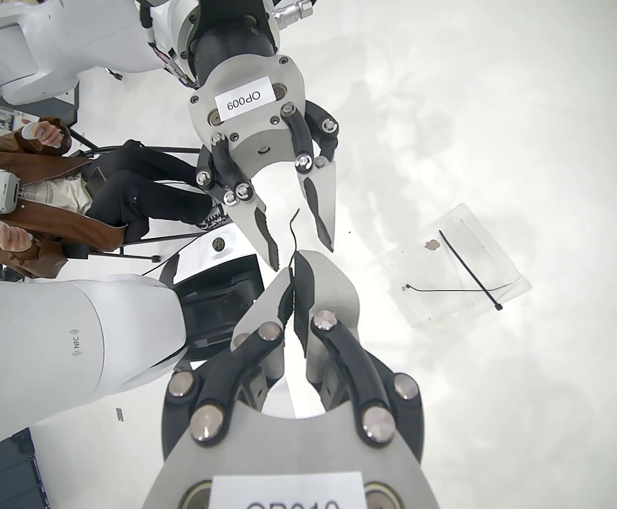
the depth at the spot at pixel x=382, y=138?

27.6cm or so.

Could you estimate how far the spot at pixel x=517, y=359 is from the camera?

21.6cm from the camera.

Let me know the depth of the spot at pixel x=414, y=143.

25.9cm or so.

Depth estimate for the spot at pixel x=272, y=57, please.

Estimated at 12.9cm.

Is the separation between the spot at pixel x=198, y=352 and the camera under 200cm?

Yes.

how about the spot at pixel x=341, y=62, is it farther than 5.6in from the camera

Yes.

